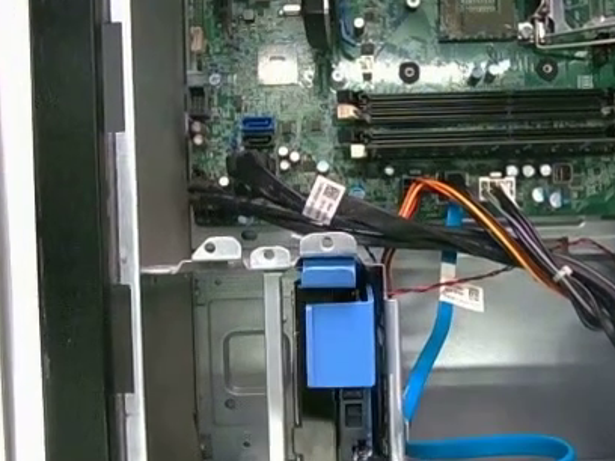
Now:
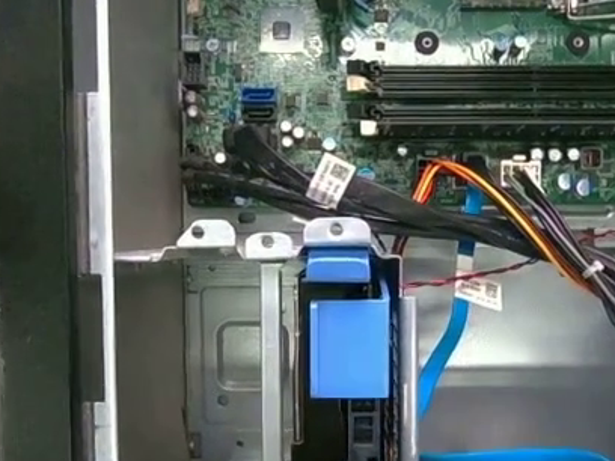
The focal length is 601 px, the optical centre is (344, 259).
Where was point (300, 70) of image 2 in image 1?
[295, 99]
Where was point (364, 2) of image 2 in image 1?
[351, 37]
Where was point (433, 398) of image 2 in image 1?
[421, 397]
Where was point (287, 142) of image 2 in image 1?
[284, 165]
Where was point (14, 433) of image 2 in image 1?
[58, 421]
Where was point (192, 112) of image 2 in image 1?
[197, 140]
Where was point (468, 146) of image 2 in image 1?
[449, 165]
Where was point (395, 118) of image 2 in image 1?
[382, 141]
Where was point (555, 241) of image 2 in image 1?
[527, 249]
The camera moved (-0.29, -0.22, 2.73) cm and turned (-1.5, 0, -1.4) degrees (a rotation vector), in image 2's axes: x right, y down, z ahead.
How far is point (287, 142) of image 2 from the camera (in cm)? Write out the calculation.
Match in image 1: (284, 165)
Lens distortion: small
Without the rotation = (284, 165) rotated by (1.5, 0, 1.4) degrees = (286, 147)
Disparity in y = 147 - 142 = 5 px, too small to triangulate
Depth ~ 28.7 cm
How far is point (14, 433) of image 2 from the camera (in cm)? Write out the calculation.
Match in image 1: (58, 421)
Lens distortion: small
Without the rotation = (58, 421) rotated by (1.5, 0, 1.4) degrees = (56, 397)
Disparity in x = 56 - 14 = 42 px
Pixels from centre = 56 - 344 = -288 px
Depth = (focal length * move right - pixels from centre * move ahead) / disparity = (601 * (-0.29) - (-288) * 2.73) / 42 = (-174.29 - (-786.24)) / 42 = 611.95 / 42 = 14.6 cm
